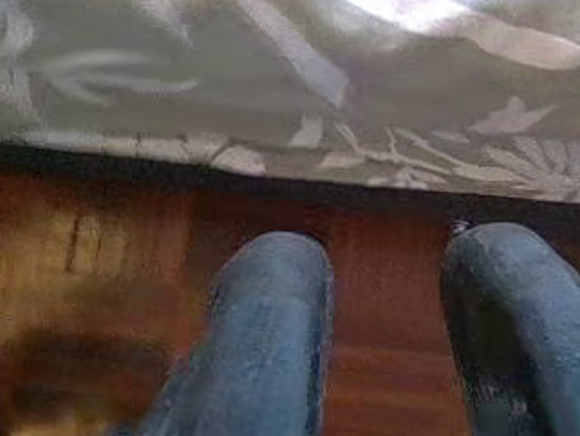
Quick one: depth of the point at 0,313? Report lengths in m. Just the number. 0.69
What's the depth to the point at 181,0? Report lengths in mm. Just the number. 289
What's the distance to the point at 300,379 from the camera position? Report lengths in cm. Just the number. 6
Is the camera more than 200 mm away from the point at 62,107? Yes
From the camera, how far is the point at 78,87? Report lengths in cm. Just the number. 36
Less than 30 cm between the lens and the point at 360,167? No
